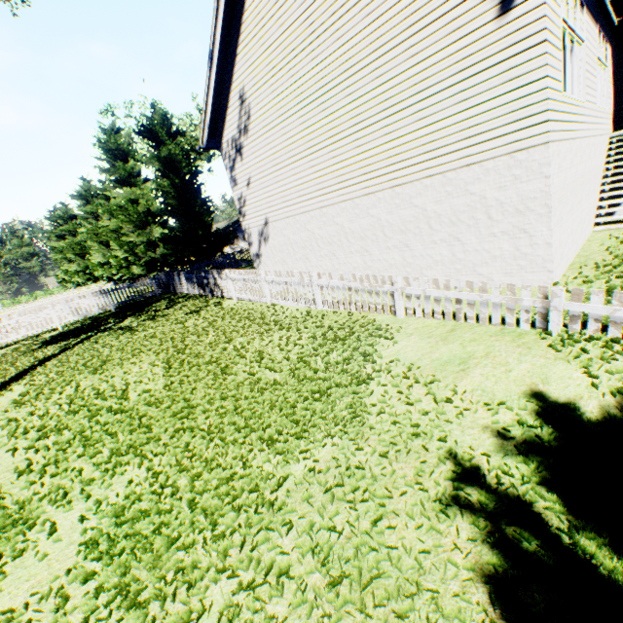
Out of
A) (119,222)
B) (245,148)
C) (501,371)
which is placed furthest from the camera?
(119,222)

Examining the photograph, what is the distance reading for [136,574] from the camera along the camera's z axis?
262 cm

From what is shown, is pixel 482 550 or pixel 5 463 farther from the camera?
pixel 5 463

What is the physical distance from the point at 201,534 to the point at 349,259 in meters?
7.87

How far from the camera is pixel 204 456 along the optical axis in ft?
12.6

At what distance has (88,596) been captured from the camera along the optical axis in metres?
2.54

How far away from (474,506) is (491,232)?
5.66 metres

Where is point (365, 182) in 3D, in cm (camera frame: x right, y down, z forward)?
(141, -338, 816)

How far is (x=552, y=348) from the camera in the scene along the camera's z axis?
4074 millimetres

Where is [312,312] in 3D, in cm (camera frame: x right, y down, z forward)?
(4, 4, 845)

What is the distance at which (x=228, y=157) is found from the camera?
1181 cm

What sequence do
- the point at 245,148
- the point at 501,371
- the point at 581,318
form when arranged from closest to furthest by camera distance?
the point at 501,371
the point at 581,318
the point at 245,148

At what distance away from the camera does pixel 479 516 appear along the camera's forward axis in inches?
98.8

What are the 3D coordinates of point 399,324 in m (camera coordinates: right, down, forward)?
(1.76, 0.26, 6.21)

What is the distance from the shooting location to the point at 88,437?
4.79 meters

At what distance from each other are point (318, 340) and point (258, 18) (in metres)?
9.12

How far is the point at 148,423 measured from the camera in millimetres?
4742

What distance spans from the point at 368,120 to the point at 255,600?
8.67 metres

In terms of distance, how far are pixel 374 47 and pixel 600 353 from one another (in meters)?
7.29

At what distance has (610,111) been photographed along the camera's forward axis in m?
11.7

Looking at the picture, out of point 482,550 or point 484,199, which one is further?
point 484,199

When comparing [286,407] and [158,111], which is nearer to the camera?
[286,407]

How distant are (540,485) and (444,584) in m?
1.25
